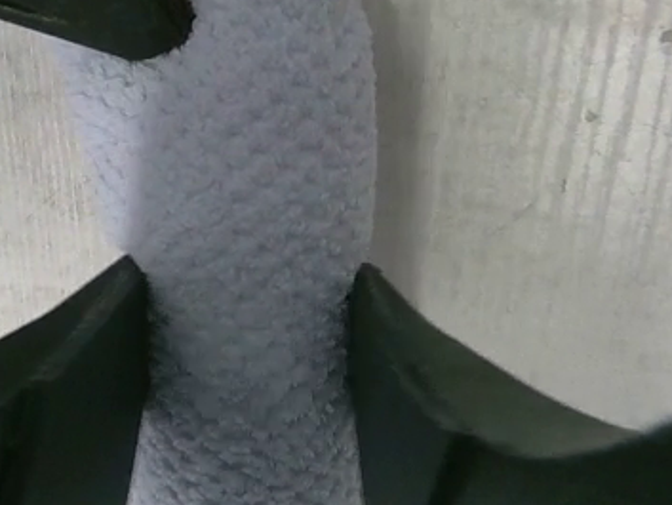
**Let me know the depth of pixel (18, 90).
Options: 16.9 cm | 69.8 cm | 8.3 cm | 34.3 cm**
16.9 cm

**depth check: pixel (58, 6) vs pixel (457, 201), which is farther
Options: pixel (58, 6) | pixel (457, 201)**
pixel (457, 201)

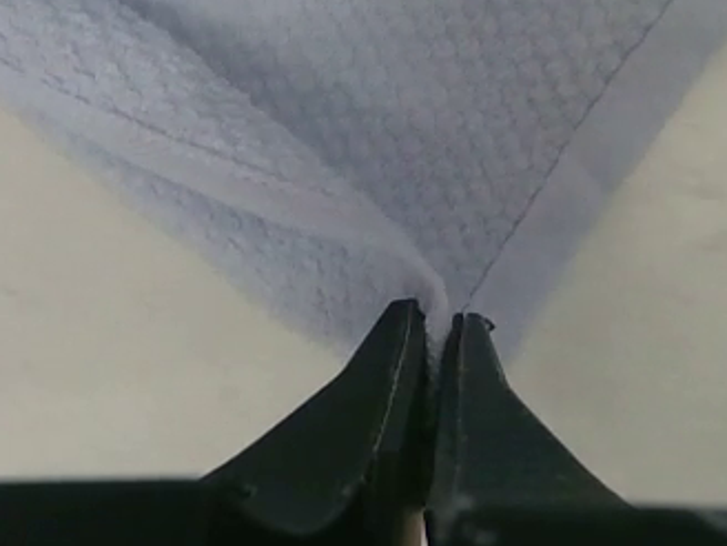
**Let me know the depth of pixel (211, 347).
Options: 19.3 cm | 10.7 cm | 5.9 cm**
19.3 cm

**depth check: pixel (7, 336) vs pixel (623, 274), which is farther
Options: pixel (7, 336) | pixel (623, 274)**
pixel (7, 336)

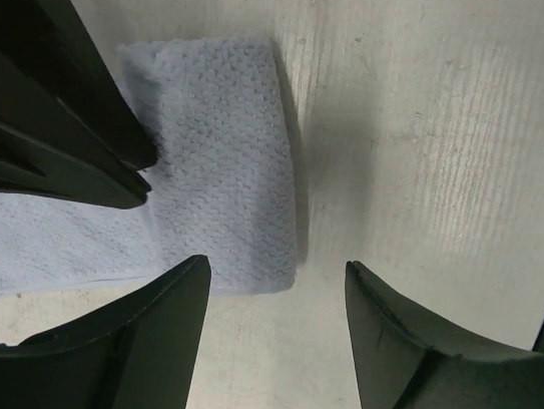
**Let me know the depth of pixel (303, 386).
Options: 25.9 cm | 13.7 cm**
25.9 cm

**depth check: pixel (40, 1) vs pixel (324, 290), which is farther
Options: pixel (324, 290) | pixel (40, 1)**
pixel (324, 290)

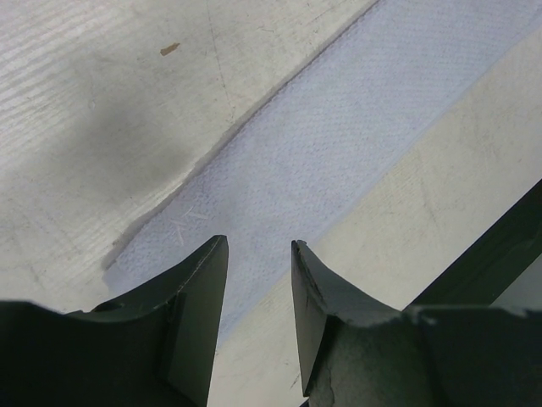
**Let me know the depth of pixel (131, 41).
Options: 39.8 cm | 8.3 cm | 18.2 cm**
18.2 cm

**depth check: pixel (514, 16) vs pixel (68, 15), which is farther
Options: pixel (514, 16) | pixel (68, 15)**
pixel (514, 16)

